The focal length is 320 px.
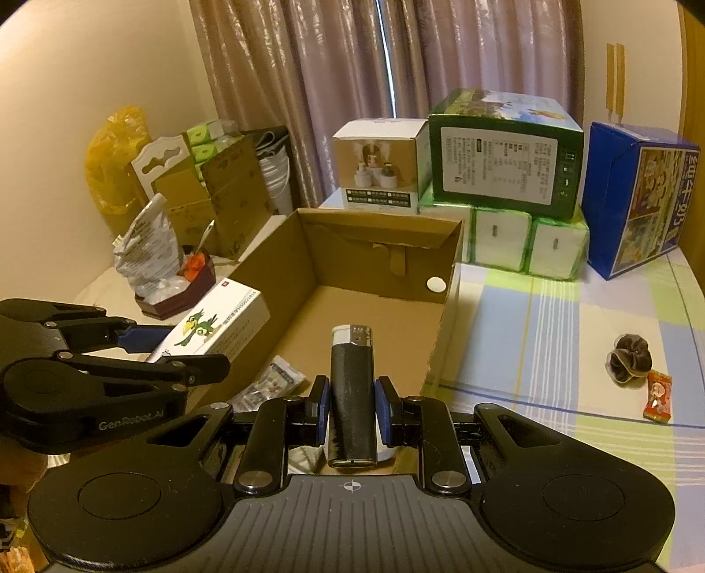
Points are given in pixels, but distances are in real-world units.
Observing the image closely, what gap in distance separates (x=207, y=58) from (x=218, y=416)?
206.7 cm

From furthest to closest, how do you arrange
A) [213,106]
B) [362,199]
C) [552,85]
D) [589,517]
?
[213,106]
[552,85]
[362,199]
[589,517]

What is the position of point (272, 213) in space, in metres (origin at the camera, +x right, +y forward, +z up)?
(-0.371, 1.494, 0.433)

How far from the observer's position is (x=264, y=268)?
0.384 m

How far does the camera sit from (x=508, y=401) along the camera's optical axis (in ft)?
1.051

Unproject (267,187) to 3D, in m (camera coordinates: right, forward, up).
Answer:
(-0.394, 1.459, 0.559)

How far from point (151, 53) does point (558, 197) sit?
198.1cm

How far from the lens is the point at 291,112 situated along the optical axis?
142.1 cm

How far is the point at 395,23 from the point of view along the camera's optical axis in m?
0.976

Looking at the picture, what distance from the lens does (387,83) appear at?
47.84 inches

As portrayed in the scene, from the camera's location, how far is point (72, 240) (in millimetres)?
1134

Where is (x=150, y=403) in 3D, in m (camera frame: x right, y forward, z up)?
(-0.085, 0.117, -0.041)

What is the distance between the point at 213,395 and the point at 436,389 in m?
0.244

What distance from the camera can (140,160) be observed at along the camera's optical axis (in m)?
1.109

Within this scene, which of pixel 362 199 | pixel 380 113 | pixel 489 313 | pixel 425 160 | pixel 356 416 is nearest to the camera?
pixel 356 416

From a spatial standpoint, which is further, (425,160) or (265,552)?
(425,160)

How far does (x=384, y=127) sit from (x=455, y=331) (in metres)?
0.334

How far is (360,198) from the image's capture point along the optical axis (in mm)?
534

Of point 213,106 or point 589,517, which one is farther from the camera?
point 213,106

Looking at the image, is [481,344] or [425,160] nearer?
[481,344]

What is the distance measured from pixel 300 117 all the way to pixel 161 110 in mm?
811

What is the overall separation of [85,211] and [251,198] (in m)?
0.867

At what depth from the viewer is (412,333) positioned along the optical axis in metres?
0.411
